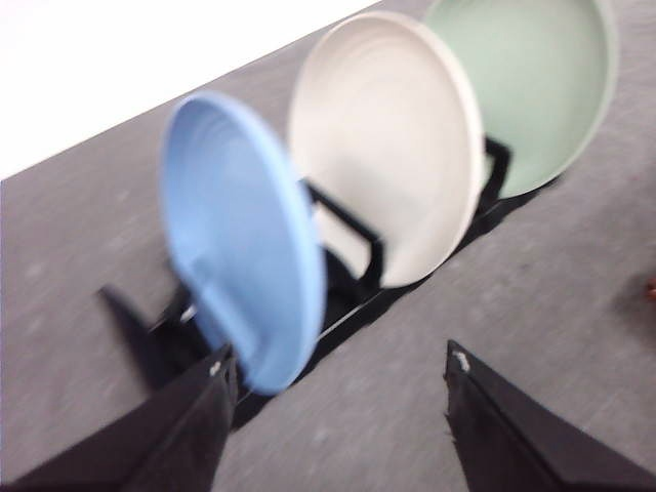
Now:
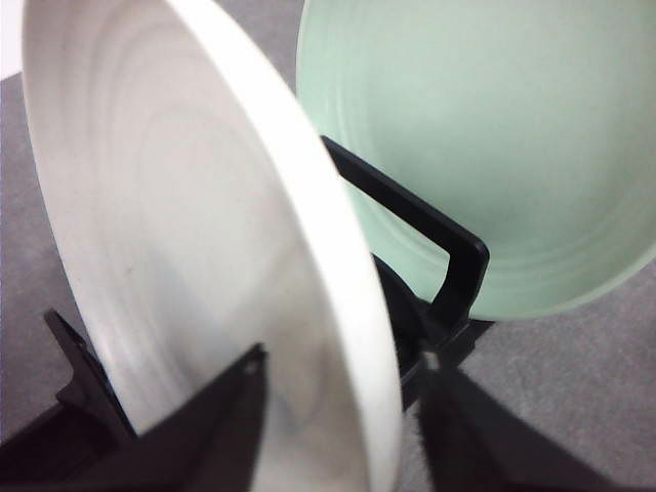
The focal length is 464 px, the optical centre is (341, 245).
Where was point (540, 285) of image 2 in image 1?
[535, 175]
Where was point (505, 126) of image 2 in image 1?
[517, 99]
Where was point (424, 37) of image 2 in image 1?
[473, 57]
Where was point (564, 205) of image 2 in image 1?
[546, 135]
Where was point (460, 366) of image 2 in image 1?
[494, 230]
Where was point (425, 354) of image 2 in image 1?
on the gripper
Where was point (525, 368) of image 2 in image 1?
[530, 230]
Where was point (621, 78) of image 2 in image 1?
[569, 70]
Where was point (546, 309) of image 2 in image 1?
[538, 184]
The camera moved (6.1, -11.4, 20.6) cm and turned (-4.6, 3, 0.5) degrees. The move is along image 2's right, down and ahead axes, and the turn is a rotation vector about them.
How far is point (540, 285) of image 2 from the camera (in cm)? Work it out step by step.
In image 1: (535, 175)
Lens distortion: small
With the camera's turn undone = (535, 175) rotated by (4.6, -3, -0.5) degrees = (509, 137)
Parallax in y = 137 - 285 = -148 px
Pixels from centre = 137 - 245 = -108 px
Depth = (focal length × move down - pixels from centre × move ahead) / parallax = (464 × (-11.4) - (-108) × 20.6) / (-148) = (-5289.6 - (-2224.8)) / (-148) = -3064.8 / (-148) = 20.7 cm
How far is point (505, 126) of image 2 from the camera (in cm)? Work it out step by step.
In image 1: (517, 99)
Lens distortion: small
With the camera's turn undone = (517, 99) rotated by (4.6, -3, -0.5) degrees = (493, 59)
Parallax in y = 59 - 126 = -67 px
Pixels from centre = 59 - 245 = -186 px
Depth = (focal length × move down - pixels from centre × move ahead) / parallax = (464 × (-11.4) - (-186) × 20.6) / (-67) = (-5289.6 - (-3831.6)) / (-67) = -1458 / (-67) = 21.8 cm
